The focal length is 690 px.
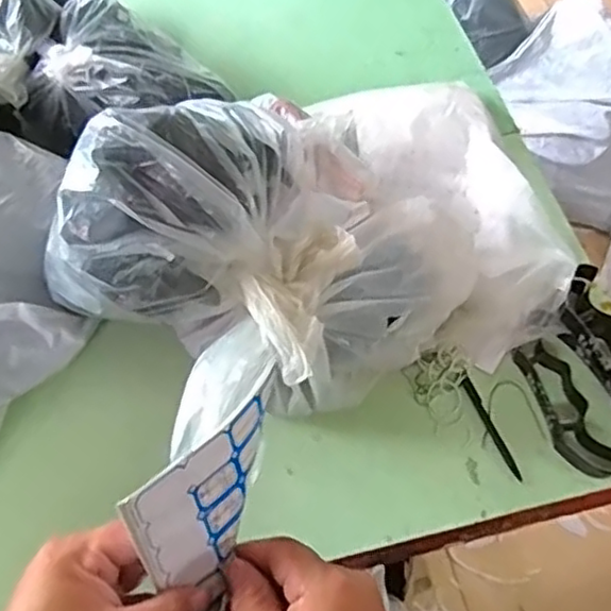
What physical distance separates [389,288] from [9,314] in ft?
1.313

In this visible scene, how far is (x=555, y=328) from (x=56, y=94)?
2.354 feet

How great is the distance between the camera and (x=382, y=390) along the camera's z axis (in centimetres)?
83.2

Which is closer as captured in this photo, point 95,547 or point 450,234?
point 95,547

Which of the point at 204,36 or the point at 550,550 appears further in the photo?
the point at 550,550

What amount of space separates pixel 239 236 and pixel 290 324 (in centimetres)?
8.8

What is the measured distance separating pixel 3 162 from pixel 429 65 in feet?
2.301

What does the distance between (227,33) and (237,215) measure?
73.1 centimetres

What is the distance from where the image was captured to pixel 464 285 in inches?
31.98

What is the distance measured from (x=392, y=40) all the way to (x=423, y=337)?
0.624 m

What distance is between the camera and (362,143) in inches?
39.17

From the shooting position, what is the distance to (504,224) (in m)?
0.922

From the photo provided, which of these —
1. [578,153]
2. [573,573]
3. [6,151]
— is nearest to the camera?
[6,151]

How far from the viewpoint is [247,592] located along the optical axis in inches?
14.49

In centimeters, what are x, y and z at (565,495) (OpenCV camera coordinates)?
(28.6, 20.7, 77.4)

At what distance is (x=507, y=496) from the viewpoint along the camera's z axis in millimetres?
776

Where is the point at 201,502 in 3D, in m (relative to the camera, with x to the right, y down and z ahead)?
(-0.054, 0.101, 0.368)

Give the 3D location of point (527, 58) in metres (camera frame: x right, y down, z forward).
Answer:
(0.598, -0.664, 1.803)

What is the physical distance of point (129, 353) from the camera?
88.9 centimetres

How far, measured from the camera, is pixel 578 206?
1.771 m

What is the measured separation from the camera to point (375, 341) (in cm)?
73.4

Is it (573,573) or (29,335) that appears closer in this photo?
(29,335)

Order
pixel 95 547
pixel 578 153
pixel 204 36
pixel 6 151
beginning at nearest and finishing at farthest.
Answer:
pixel 95 547, pixel 6 151, pixel 204 36, pixel 578 153
